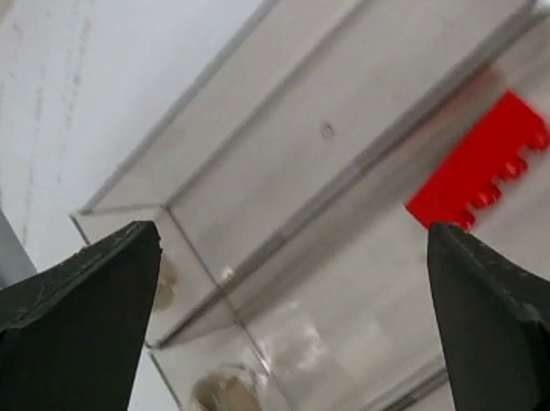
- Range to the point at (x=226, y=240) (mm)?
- Estimated at 337 mm.
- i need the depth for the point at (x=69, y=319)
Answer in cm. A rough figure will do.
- 10 cm from the camera.
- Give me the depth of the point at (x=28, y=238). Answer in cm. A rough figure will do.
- Roughly 43 cm from the viewpoint.
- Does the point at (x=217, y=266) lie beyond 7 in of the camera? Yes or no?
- Yes
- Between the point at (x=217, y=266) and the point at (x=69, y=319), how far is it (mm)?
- About 241 mm.
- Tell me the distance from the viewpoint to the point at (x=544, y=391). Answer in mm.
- Somewhere near 74 mm.
